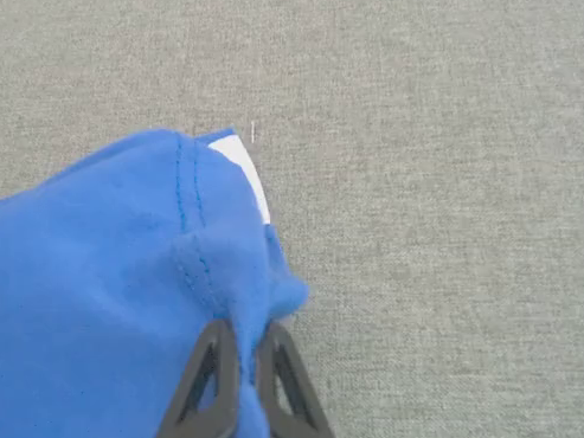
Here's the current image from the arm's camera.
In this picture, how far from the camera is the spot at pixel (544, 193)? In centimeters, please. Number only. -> 19.3
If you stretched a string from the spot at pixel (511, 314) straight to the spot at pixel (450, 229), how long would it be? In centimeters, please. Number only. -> 3.2
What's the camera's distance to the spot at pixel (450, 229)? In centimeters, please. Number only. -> 18.8
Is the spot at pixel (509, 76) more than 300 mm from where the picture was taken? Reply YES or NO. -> NO
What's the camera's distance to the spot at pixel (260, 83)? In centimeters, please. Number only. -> 23.3
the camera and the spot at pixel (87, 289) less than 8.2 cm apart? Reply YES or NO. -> NO
